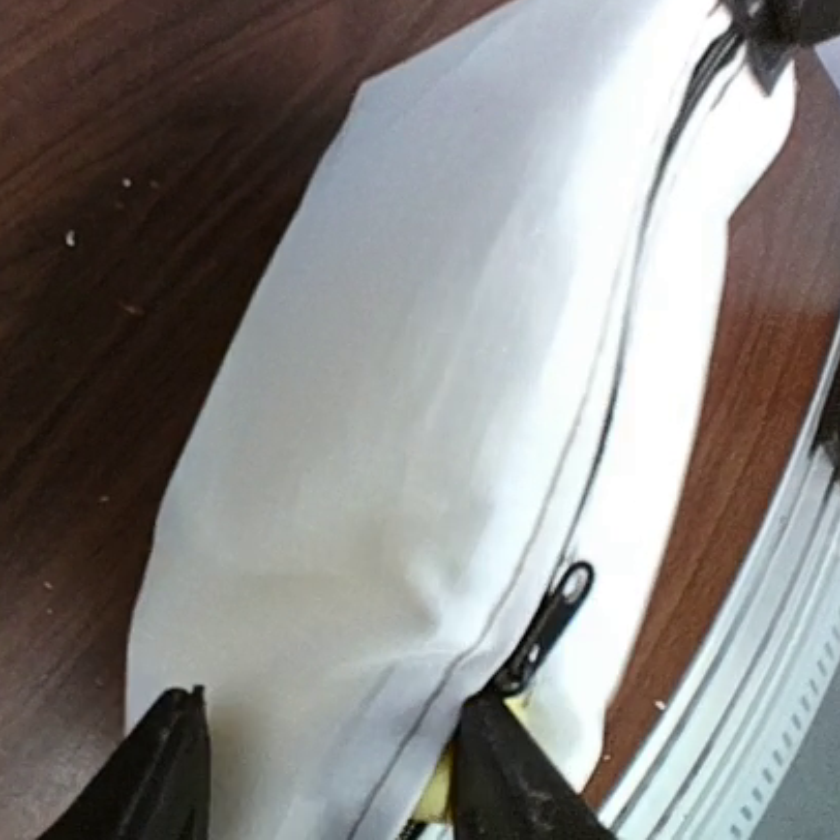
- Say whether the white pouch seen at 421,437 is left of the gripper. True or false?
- False
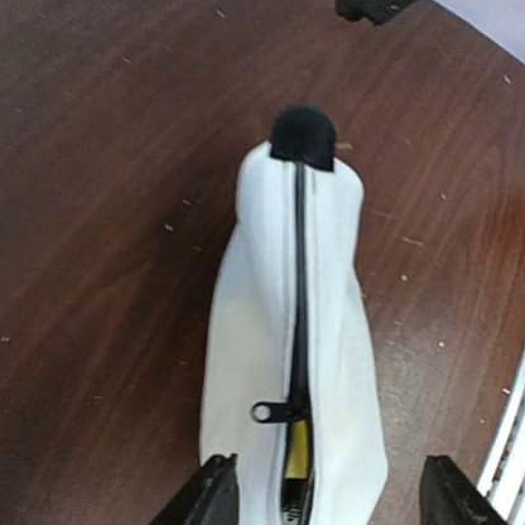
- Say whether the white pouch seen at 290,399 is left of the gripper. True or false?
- True
